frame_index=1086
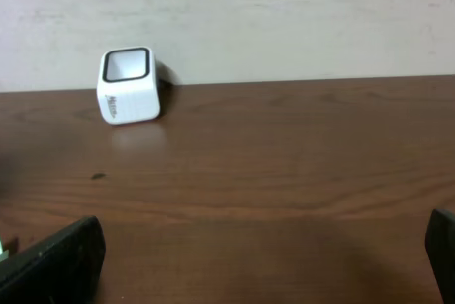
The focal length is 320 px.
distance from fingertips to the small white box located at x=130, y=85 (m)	0.427
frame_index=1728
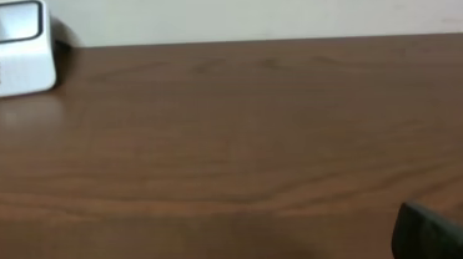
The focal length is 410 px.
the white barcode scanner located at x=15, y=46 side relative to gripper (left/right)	left
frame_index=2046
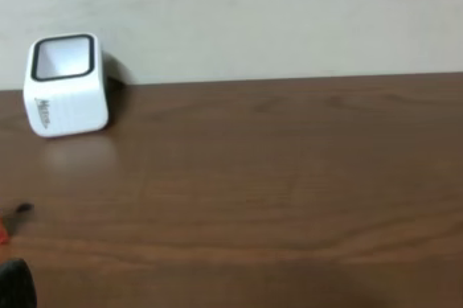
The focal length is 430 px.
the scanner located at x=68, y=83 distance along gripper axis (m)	0.381
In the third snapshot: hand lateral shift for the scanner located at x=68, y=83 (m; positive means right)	-0.195
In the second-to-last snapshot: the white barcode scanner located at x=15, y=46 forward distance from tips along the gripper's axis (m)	0.381
